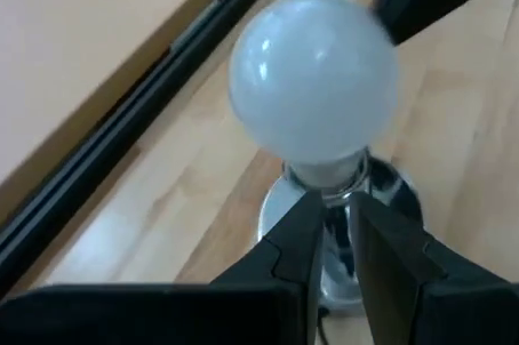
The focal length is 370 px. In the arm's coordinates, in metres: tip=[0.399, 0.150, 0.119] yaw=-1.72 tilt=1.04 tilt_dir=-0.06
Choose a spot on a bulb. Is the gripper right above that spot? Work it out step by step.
Bulb: at (314, 78)
Spot straight below the gripper: (357, 315)
Gap right in the image: about -0.002 m
Gap up in the image: about 0.028 m
Image right, in the arm's axes = (cos(yaw), sin(yaw)) = (cos(-1.72), sin(-1.72)) = (-0.149, -0.989)
Image up, in the arm's axes = (-sin(yaw), cos(yaw)) = (0.989, -0.149)
Move = gap right * image right + gap up * image up = -0.002 * (-0.149, -0.989) + 0.028 * (0.989, -0.149) = (0.028, -0.002) m
New position = tip + move = (0.399, 0.150) + (0.028, -0.002) = (0.427, 0.148) m
Length of the move = sqrt(0.028^2 + (-0.002)^2) = 0.028 m
Lined up (within 0.02 m)? 0.028 >= 0.02, so no
